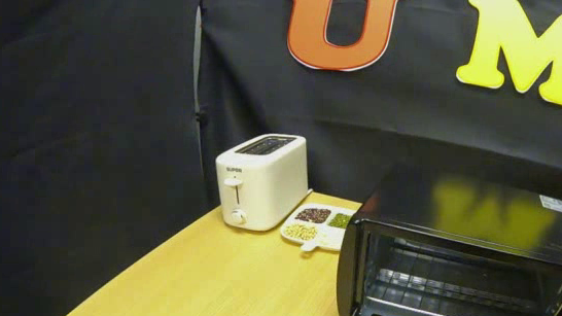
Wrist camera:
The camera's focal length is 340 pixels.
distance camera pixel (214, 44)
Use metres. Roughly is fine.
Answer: Around 0.88 metres.
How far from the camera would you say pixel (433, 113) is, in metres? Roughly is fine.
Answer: Around 0.69 metres.
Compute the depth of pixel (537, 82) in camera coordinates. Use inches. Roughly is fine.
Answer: Around 22 inches.
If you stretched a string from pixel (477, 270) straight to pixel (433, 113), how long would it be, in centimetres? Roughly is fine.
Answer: Around 44 centimetres.
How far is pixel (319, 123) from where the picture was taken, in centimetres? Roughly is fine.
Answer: Around 83 centimetres.
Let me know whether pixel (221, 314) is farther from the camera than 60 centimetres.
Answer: Nope.
